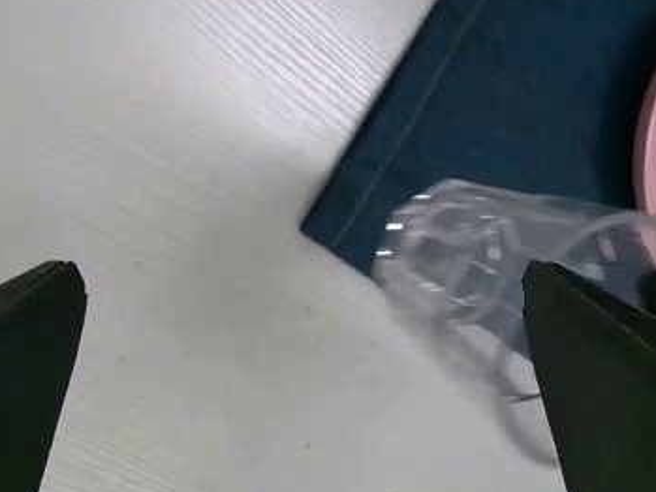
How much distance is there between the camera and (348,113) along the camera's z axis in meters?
0.358

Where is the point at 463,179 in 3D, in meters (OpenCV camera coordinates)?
(0.072, -0.036, 0.391)

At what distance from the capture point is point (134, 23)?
1.011ft

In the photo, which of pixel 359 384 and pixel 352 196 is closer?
pixel 352 196

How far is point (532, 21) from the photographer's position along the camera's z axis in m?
0.386

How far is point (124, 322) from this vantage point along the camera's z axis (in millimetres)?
337

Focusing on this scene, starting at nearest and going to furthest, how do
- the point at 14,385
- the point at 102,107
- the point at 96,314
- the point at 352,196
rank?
the point at 14,385, the point at 102,107, the point at 96,314, the point at 352,196

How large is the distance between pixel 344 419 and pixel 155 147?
0.580 feet

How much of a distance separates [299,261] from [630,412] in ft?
0.889

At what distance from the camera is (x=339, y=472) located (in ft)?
1.328

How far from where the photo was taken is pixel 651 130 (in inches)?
15.95

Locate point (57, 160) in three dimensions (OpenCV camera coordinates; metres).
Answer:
(-0.114, -0.036, 0.309)

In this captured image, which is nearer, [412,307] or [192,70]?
[192,70]

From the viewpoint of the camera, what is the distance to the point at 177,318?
34.7cm

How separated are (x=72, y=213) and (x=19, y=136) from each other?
0.128 feet

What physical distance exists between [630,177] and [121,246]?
0.980 ft

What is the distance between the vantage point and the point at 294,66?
341 mm

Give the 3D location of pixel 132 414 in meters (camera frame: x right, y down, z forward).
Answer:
(-0.091, 0.078, 0.349)

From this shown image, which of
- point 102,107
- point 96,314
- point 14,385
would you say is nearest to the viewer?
point 14,385

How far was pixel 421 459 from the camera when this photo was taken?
0.425 meters

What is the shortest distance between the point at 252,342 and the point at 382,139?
11.9 centimetres

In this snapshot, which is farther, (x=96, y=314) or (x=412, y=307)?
(x=412, y=307)

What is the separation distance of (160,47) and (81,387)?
0.513 feet
